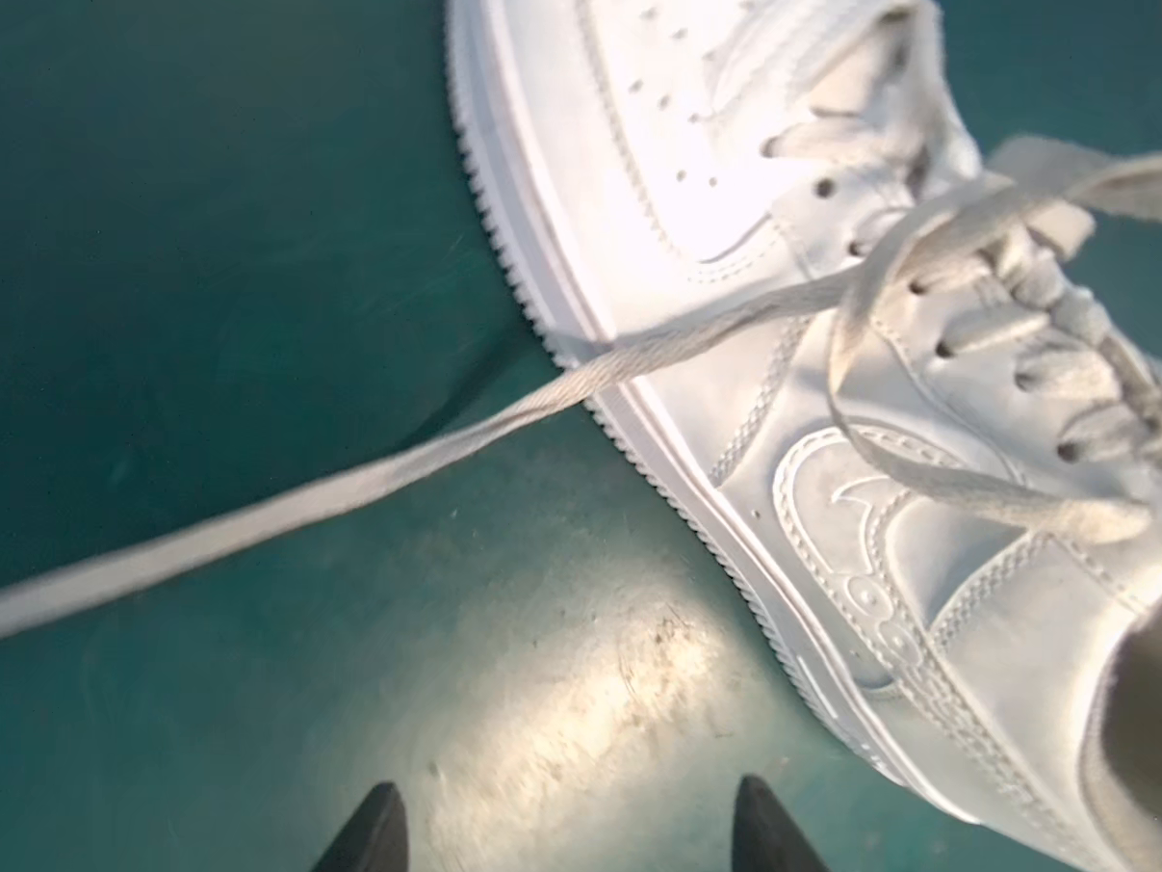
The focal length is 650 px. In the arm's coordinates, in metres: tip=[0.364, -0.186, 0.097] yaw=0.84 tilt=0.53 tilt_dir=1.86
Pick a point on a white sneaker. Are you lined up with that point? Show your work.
White sneaker: at (999, 591)
Where the gripper would land: (463, 629)
Gap right in the picture: about 0.091 m
Gap up in the picture: about 0.021 m
Picture right, in the arm's axes = (cos(yaw), sin(yaw)) = (cos(0.84), sin(0.84)) = (0.667, 0.745)
Picture up, in the arm's axes = (-sin(yaw), cos(yaw)) = (-0.745, 0.667)
Move = gap right * picture right + gap up * picture up = 0.091 * (0.667, 0.745) + 0.021 * (-0.745, 0.667) = (0.045, 0.082) m
Goal = tip + move = (0.364, -0.186) + (0.045, 0.082) = (0.409, -0.104) m
Distance to move = sqrt(0.045^2 + 0.082^2) = 0.094 m
Lined up (within 0.02 m)? 0.094 >= 0.02, so no
